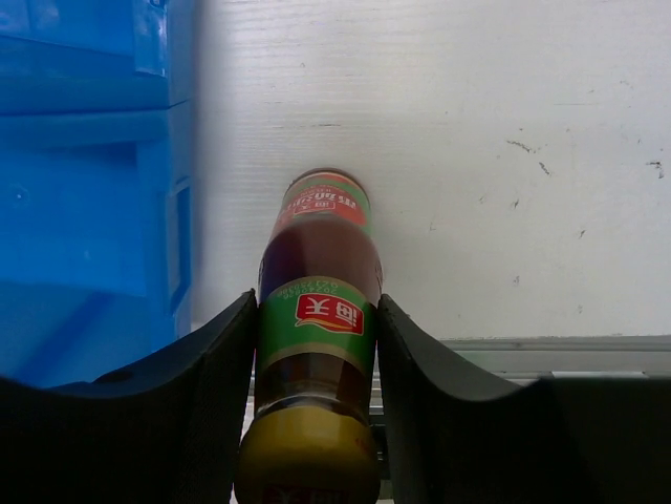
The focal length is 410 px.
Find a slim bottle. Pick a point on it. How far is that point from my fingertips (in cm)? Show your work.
Where the fingertips would meet: pixel (318, 304), depth ≈ 14.9 cm
Slim bottle: pixel (308, 446), depth ≈ 8.9 cm
Ahead = object depth − fingertip depth = 8.9 − 14.9 = -6.0 cm
Right of the fingertips ≈ 0.0 cm
Down from the fingertips ≈ 2.4 cm
Total distance = √(ahead² + right² + down²) = √((-6.0)² + 0.0² + 2.4²) = 6.5 cm
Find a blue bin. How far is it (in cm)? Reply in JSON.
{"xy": [96, 184], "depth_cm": 25.2}
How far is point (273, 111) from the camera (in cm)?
23.5
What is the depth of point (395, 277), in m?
0.284
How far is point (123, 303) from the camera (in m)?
0.279
